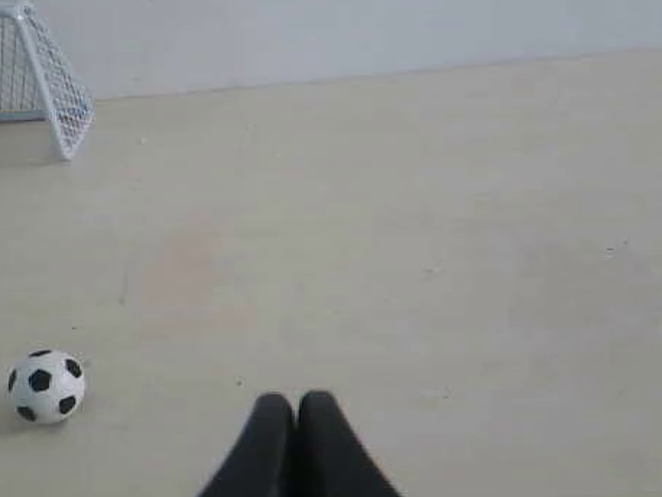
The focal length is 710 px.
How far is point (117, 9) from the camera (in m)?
0.632
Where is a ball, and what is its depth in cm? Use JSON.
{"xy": [48, 380], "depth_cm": 34.0}
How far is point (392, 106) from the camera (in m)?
0.618
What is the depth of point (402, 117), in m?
0.598
